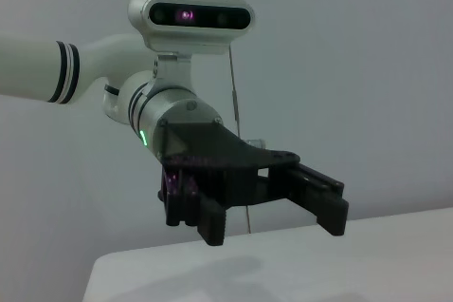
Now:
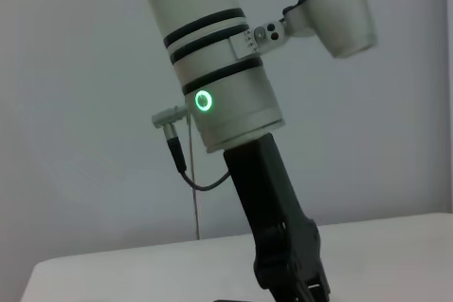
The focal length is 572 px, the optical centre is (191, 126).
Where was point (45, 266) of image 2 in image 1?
[105, 260]
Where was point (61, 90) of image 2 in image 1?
hidden
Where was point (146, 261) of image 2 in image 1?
[201, 255]
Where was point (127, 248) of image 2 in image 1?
[181, 242]
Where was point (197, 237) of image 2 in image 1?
[249, 231]
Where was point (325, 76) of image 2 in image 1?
[372, 69]
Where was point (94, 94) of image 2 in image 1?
hidden
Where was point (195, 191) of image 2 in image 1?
hidden
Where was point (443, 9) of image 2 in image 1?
out of view
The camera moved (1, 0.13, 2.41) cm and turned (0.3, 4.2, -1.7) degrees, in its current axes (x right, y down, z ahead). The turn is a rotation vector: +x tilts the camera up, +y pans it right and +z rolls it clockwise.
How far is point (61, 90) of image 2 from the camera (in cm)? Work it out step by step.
Same point in image 1: hidden, so can't triangulate
Estimated depth ~ 80.0 cm
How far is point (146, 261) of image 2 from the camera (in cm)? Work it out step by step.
Same point in image 1: (201, 255)
Lens distortion: small
Without the rotation = (201, 255) rotated by (-0.3, -4.2, 1.7) degrees = (155, 258)
Parallax in x = 155 - 146 = 9 px, too small to triangulate
Estimated depth ~ 76.5 cm
